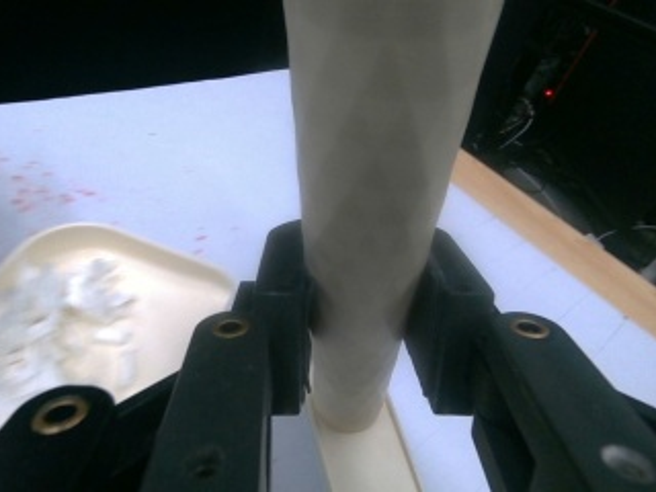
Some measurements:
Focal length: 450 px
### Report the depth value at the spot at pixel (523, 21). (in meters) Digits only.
1.389

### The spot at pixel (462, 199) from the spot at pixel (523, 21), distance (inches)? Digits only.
51.2

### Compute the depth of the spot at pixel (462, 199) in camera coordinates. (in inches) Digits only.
15.0

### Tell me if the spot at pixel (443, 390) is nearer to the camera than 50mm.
no

